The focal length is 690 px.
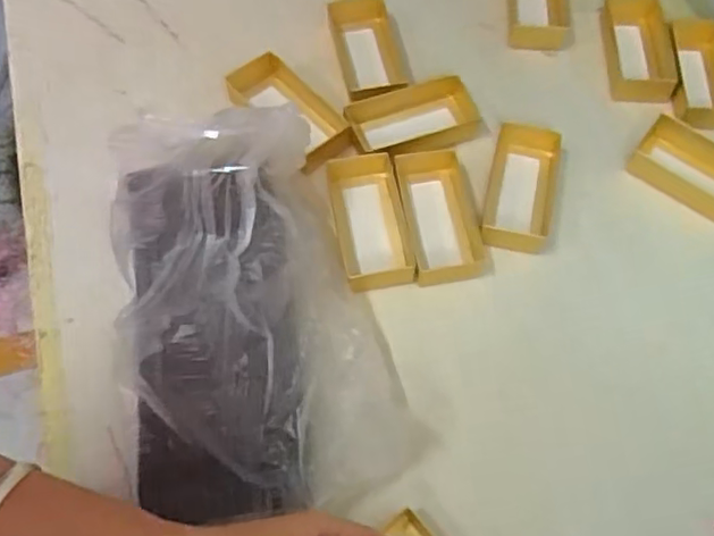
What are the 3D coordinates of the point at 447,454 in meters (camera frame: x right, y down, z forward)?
(0.069, 0.142, 0.519)

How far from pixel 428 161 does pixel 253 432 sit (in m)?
0.29

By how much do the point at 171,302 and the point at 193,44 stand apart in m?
0.32

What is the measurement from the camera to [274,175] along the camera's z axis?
0.53 meters

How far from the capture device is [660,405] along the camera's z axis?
20.77 inches

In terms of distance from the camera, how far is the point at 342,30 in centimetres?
69.9

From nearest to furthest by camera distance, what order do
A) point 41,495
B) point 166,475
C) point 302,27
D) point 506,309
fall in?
point 41,495 → point 166,475 → point 506,309 → point 302,27

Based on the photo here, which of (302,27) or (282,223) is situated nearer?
(282,223)

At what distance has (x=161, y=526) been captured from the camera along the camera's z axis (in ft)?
1.09

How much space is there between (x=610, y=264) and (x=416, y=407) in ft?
0.70

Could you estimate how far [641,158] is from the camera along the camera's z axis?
61.2cm

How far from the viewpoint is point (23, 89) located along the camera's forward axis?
25.75 inches

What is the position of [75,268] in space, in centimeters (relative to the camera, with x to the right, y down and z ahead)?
(-23.0, 0.0, 58.1)

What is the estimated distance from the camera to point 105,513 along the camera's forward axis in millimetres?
329

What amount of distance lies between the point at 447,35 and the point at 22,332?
102.1 cm

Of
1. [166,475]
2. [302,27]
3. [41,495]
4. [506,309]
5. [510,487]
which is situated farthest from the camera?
[302,27]

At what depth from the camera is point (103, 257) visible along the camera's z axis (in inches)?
22.57

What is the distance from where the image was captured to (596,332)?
559 mm

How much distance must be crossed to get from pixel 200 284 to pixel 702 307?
1.329ft

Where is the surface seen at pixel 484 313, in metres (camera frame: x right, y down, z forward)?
(0.106, 0.038, 0.570)

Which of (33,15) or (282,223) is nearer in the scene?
(282,223)

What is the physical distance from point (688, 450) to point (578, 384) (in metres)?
0.09

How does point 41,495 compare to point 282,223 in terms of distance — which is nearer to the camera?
point 41,495
